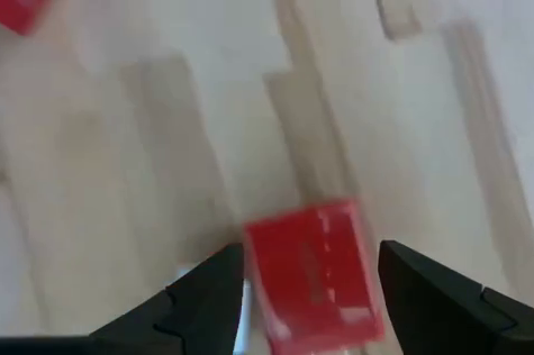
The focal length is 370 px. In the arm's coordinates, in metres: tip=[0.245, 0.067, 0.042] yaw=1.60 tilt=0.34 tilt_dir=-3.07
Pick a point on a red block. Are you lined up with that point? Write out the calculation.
Red block: at (305, 245)
Spot straight below the gripper: (314, 248)
Offset right in the picture ≈ -0.004 m
Offset up in the picture ≈ 0.001 m
Picture right, in the arm's axes = (cos(yaw), sin(yaw)) = (cos(1.60), sin(1.60)) = (-0.029, 1.000)
Picture up, in the arm's axes = (-sin(yaw), cos(yaw)) = (-1.000, -0.029)
Move = offset right * picture right + offset up * picture up = -0.004 * (-0.029, 1.000) + 0.001 * (-1.000, -0.029) = (-0.001, -0.004) m
Goal = tip + move = (0.245, 0.067) + (-0.001, -0.004) = (0.244, 0.063) m
Distance to move = sqrt((-0.001)^2 + (-0.004)^2) = 0.004 m
Lined up (within 0.02 m)? 0.004 < 0.02, so yes
